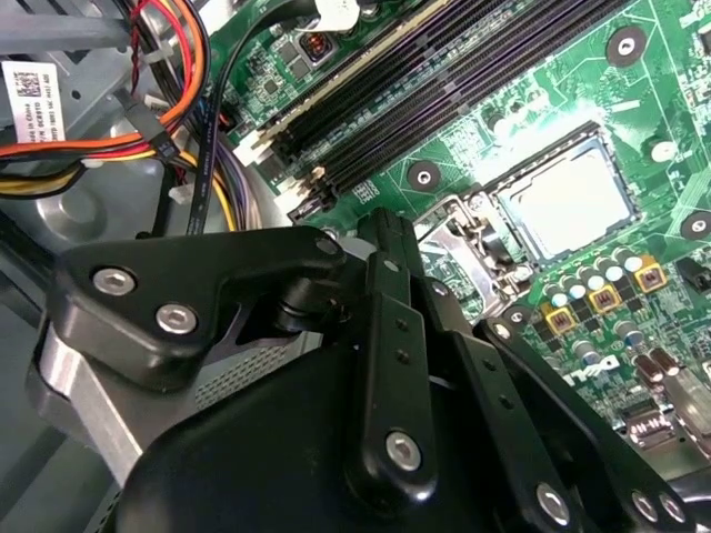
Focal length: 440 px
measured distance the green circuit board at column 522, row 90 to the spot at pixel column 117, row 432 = 15.0 cm
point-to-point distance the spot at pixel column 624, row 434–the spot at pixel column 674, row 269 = 9.0 cm
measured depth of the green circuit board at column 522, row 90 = 14.8 cm
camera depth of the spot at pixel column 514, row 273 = 17.7 cm
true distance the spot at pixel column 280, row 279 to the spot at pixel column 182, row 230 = 10.5 cm
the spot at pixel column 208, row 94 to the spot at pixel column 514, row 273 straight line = 13.3 cm
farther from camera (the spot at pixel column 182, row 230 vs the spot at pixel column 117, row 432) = the spot at pixel column 182, row 230
